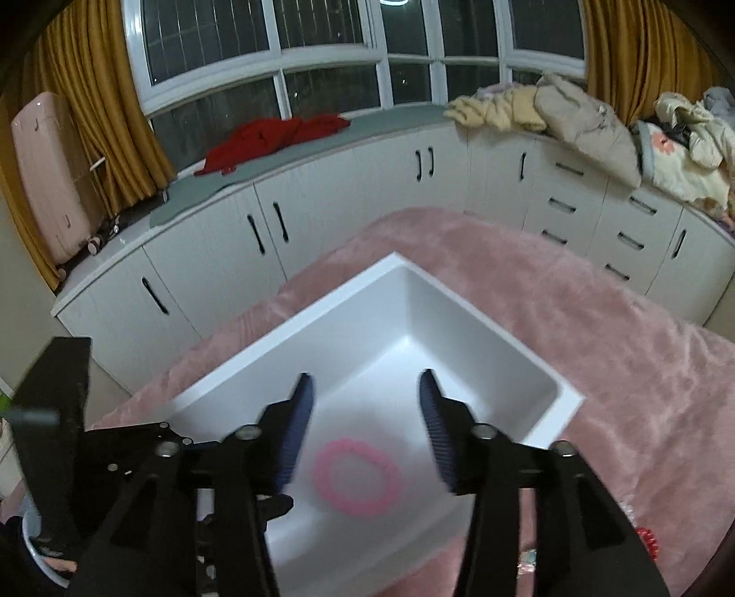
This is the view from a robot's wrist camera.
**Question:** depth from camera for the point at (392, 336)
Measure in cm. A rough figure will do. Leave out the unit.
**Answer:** 28

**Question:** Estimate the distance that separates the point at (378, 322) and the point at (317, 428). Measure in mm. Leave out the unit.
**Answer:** 116

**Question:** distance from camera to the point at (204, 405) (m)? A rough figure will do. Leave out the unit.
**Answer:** 0.18

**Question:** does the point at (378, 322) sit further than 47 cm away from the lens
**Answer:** No

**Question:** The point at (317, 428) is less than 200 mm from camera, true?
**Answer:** No

